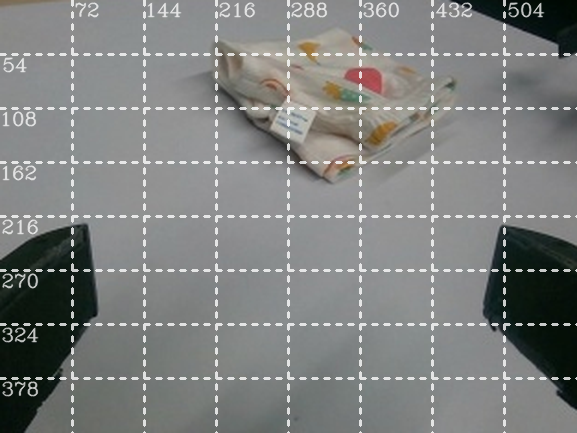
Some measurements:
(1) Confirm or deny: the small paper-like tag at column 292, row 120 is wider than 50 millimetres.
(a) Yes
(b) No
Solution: (b) No
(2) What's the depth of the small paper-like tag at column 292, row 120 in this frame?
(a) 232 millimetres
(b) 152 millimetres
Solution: (a) 232 millimetres
